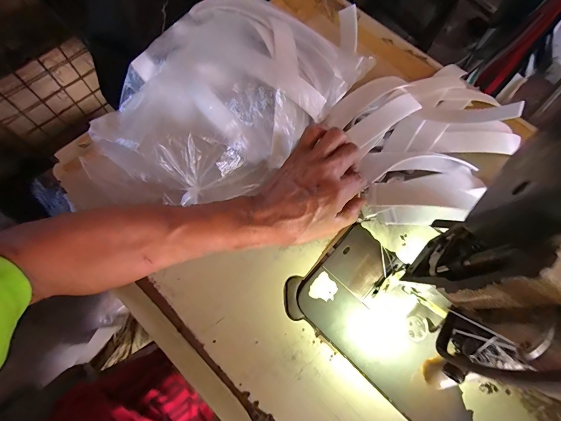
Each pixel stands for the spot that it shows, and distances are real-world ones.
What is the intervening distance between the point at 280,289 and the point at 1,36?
901mm

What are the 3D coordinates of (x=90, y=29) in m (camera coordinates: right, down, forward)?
(-0.550, -0.526, 0.855)

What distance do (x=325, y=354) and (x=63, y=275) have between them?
0.254m

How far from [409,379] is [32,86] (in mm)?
952

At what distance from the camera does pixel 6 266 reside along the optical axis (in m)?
0.242

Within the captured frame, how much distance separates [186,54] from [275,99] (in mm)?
113

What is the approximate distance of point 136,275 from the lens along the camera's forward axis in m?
0.285

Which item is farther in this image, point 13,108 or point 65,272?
point 13,108

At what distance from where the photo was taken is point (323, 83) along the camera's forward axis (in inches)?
13.19

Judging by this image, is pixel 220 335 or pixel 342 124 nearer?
pixel 220 335

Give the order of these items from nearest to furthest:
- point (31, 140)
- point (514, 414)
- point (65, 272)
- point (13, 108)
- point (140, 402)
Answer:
point (65, 272), point (514, 414), point (140, 402), point (13, 108), point (31, 140)

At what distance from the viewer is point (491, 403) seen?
0.297 meters

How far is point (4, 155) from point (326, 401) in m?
0.959

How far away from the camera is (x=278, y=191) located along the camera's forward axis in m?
0.282

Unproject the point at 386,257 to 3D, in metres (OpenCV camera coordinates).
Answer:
(0.116, 0.052, 0.334)

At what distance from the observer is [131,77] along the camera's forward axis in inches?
13.66

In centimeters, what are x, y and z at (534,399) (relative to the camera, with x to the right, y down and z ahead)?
(24.4, 18.1, 29.9)

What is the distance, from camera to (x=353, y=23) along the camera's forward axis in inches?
15.35

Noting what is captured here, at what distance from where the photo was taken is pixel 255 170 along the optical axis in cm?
31.9

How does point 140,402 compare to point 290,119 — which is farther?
point 140,402

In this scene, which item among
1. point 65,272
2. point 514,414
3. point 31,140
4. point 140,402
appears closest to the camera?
point 65,272

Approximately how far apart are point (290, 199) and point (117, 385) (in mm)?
394

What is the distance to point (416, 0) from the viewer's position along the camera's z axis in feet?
4.484
